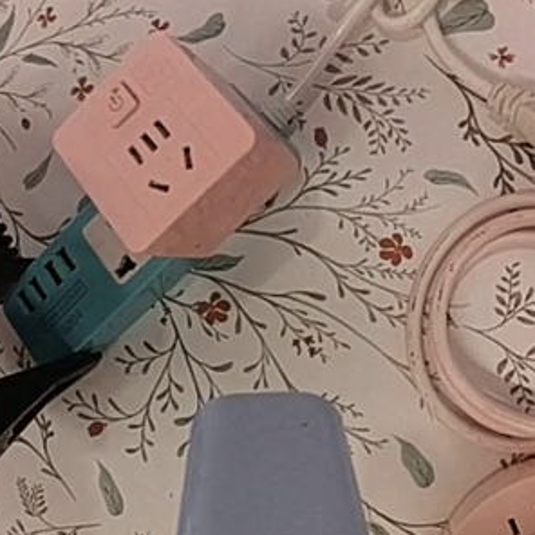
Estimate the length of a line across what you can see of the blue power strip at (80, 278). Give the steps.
Physical size ≈ 5.4 cm
Edges: (50, 247), (129, 327)
Size in pixels = √((129 − 50)² + (327 − 247)²) = 112 px
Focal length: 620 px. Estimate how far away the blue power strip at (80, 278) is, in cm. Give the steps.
Distance from the camera = focal length × physical size ÷ size in pixels = 620 × 5.4 ÷ 112 = 29.9 cm
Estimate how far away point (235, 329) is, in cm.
28.5
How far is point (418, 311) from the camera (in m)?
0.254
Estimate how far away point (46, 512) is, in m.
0.308
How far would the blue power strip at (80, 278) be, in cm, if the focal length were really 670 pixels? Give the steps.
Distance from the camera = focal length × physical size ÷ size in pixels = 670 × 5.4 ÷ 112 = 32.3 cm
